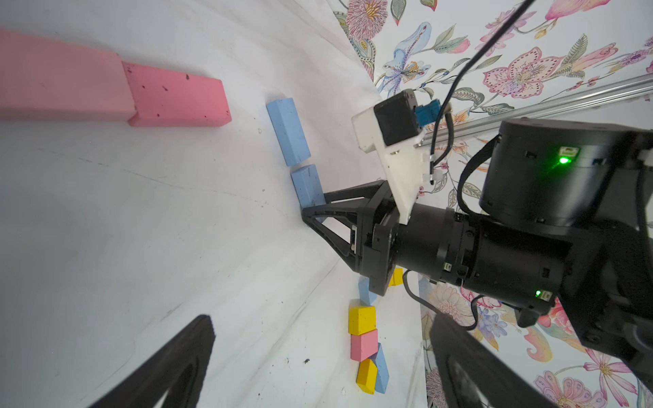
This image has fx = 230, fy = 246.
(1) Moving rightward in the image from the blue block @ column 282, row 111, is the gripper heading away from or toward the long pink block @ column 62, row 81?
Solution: away from
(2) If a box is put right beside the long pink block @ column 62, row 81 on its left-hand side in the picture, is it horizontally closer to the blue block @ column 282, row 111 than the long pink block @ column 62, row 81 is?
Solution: no
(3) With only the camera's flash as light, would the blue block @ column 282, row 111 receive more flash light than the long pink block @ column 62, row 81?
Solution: no
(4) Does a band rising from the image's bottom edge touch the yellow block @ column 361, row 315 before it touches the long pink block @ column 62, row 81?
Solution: yes
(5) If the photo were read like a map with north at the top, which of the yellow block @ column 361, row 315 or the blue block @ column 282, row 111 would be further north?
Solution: the blue block
